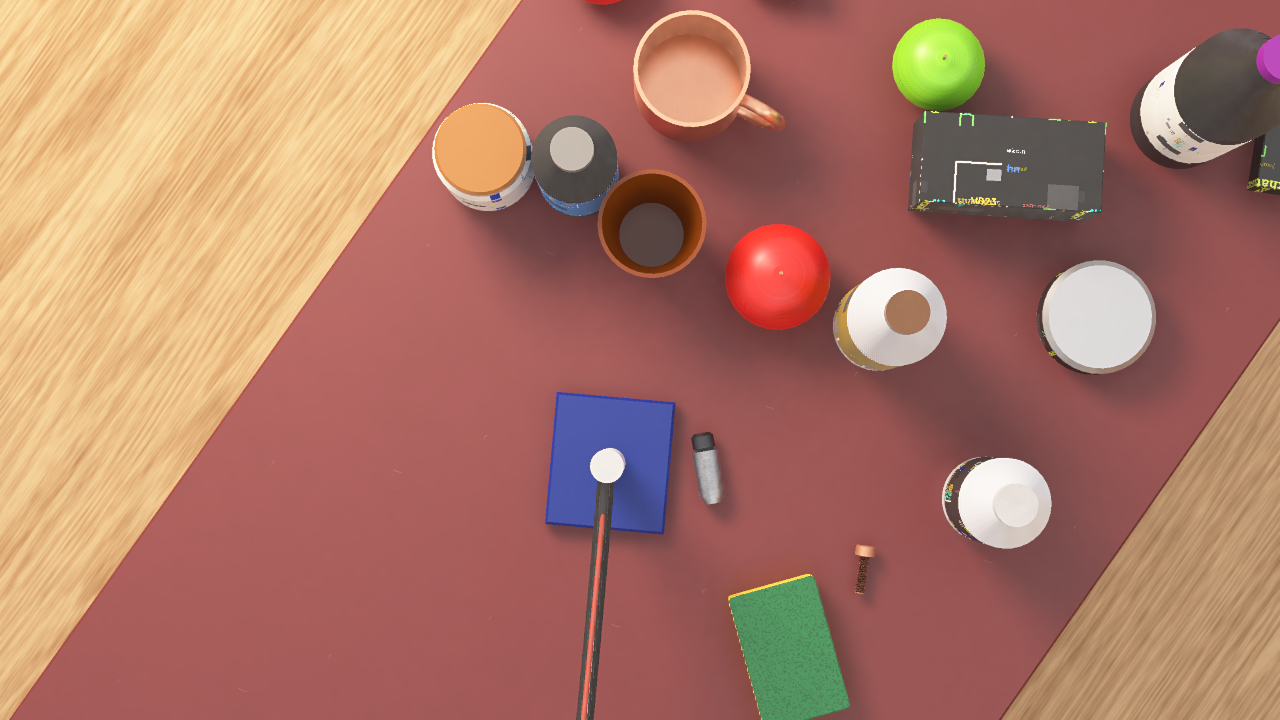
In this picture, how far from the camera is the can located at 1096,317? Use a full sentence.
The range from the camera to the can located at 1096,317 is 5.8 ft.
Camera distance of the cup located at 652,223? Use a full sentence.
The estimated depth of the cup located at 652,223 from the camera is 5.9 ft.
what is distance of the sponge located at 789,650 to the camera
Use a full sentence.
From where the picture was taken, the sponge located at 789,650 is about 5.8 ft away.
